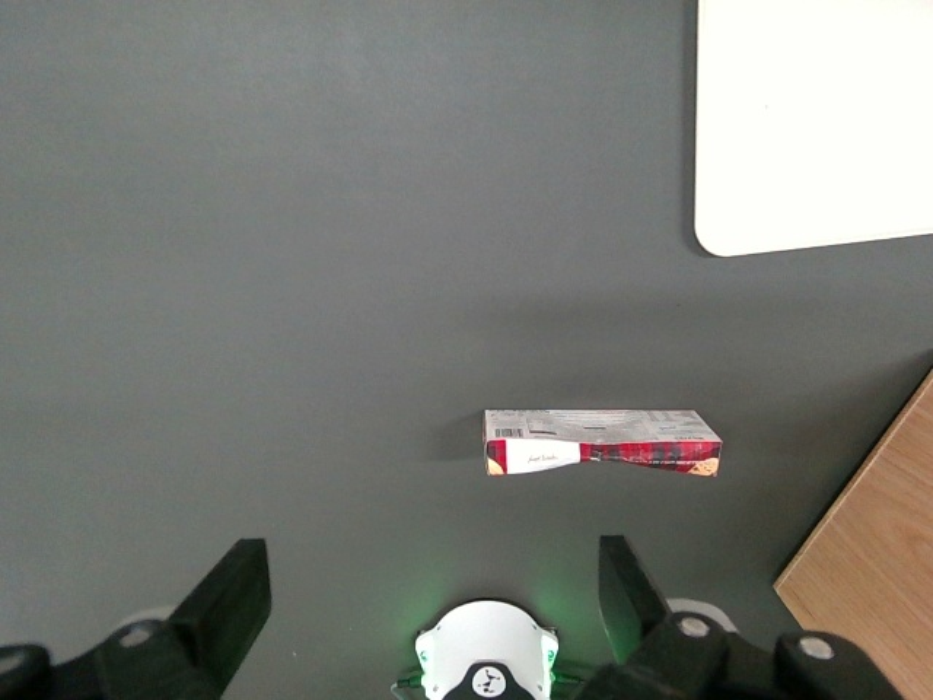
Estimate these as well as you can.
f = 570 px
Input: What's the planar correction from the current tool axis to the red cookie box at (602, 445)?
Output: 147 mm to the right; 101 mm down
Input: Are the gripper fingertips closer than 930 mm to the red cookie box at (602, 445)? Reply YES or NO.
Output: YES
